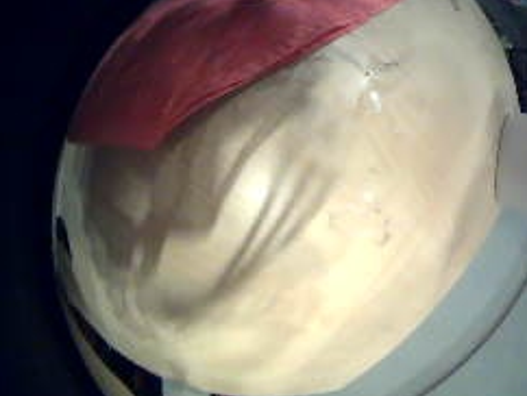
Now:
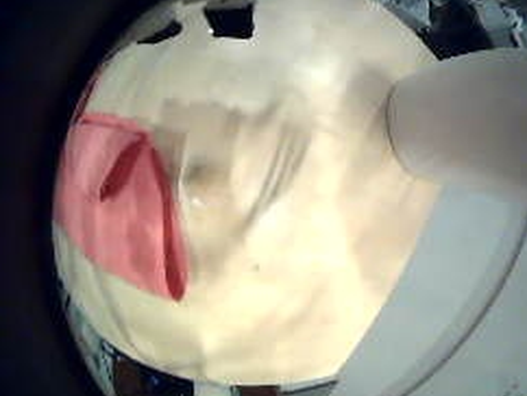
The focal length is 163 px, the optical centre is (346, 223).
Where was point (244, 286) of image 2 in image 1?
[354, 263]
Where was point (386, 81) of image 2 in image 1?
[503, 112]
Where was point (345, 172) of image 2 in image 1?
[477, 169]
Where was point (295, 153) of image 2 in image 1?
[464, 129]
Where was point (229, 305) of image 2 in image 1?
[309, 292]
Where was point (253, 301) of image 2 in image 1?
[347, 289]
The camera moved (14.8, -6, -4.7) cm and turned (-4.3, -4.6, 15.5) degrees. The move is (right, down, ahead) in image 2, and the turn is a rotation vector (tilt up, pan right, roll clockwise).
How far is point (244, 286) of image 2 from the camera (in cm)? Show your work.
Match in image 1: (354, 263)
Lens distortion: too large to triangulate
Depth ~ 17.4 cm
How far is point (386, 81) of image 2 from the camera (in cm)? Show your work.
Match in image 1: (503, 112)
Lens distortion: too large to triangulate
Depth ~ 16.8 cm
